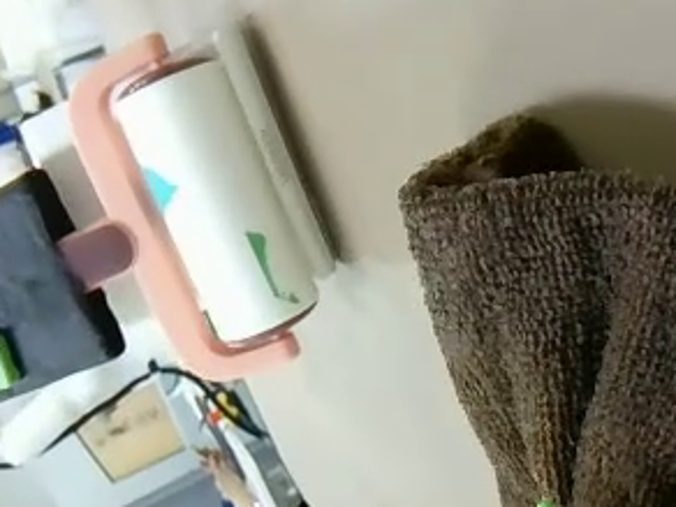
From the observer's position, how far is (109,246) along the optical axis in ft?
1.04

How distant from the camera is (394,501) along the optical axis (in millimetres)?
437

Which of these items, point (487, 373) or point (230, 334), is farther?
point (230, 334)

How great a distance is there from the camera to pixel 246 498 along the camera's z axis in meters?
2.53

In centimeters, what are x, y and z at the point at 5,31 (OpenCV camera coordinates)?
(-226.2, -150.2, 531.1)

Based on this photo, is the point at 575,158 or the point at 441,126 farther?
the point at 441,126

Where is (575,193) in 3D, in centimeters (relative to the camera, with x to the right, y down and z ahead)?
(3.6, -1.0, 12.6)

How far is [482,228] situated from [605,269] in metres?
0.03

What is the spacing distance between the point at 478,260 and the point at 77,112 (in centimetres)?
20.2

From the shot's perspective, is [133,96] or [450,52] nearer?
[450,52]

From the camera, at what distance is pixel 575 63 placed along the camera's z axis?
0.15 meters

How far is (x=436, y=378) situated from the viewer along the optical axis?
28.8 centimetres

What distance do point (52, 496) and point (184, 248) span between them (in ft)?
18.80

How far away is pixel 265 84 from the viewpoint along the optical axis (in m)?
0.33

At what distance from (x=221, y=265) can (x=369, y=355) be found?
8.6 centimetres

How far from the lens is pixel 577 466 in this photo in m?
0.12

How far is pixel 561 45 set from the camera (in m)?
0.15

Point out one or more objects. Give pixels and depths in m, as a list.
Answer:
- cloth [635, 346]: 0.117 m
